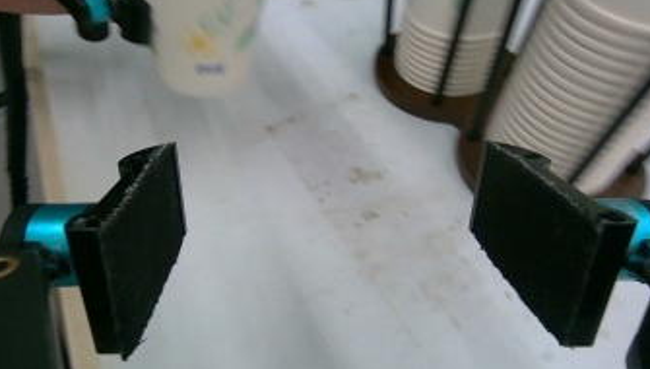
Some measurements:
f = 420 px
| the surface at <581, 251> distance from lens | 7.6 centimeters |
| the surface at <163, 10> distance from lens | 19.0 centimeters |
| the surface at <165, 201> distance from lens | 9.4 centimeters |
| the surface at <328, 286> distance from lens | 22.2 centimeters |
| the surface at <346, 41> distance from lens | 36.3 centimeters |
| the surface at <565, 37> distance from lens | 19.1 centimeters |
